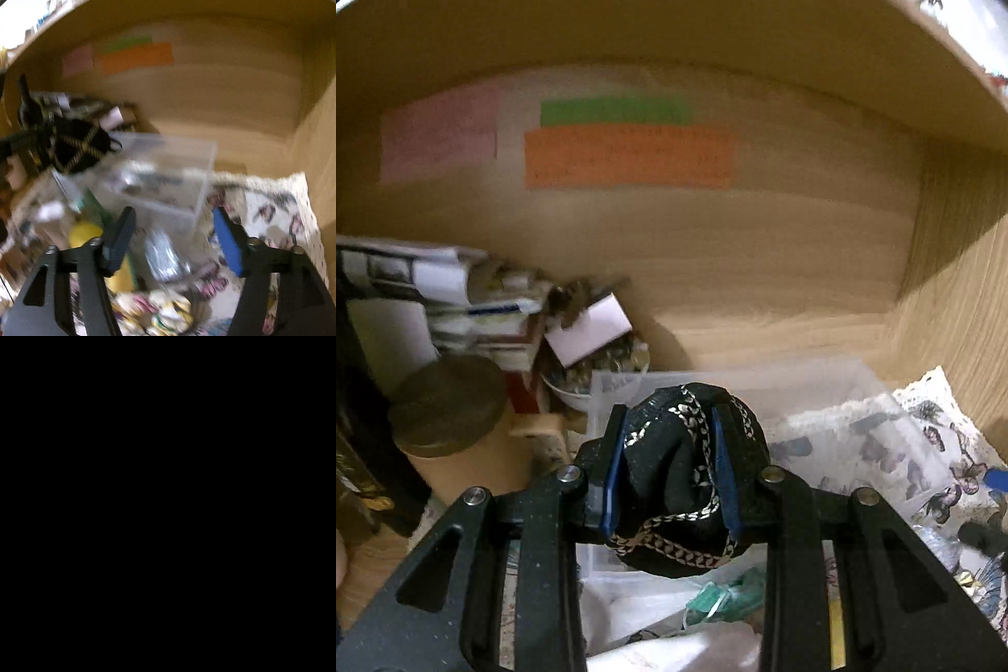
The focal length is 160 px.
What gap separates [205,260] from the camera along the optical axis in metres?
0.177

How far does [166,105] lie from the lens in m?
0.389

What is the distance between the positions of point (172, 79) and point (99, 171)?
0.911ft

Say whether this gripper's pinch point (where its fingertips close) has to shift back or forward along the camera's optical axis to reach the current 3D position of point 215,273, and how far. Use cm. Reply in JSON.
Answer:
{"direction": "forward", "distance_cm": 3.1}

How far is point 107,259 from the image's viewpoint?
64 mm

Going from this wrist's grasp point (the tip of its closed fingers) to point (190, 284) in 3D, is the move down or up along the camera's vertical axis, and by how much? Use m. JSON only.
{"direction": "down", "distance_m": 0.099}

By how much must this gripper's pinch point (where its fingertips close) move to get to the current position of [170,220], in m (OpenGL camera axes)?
(-0.003, -0.024, -0.056)

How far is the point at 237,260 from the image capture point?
63 mm

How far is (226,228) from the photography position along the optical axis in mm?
85

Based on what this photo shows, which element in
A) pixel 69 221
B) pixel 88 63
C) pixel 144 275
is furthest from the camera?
pixel 88 63

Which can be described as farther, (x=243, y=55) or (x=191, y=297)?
(x=243, y=55)

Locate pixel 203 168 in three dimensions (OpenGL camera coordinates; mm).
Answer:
(72, 0, -321)

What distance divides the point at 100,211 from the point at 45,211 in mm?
122

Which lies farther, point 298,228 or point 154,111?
point 154,111

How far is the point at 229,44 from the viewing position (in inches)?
9.94

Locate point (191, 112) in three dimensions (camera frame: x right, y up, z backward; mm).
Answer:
(60, 138, -382)

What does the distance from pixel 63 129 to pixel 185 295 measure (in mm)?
257

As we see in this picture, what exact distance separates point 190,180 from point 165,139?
0.093 meters

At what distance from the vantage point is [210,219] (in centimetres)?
22.8

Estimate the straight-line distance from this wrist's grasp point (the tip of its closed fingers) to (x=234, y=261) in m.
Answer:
0.068

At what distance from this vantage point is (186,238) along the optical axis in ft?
0.677

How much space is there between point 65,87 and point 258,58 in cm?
58.4

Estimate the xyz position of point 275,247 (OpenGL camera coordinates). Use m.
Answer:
(0.151, -0.112, -0.167)

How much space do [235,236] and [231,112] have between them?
34.4 cm

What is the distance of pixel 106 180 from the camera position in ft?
1.083

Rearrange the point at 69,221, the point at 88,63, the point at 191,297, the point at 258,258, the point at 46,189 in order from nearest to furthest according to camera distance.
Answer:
1. the point at 258,258
2. the point at 191,297
3. the point at 69,221
4. the point at 46,189
5. the point at 88,63
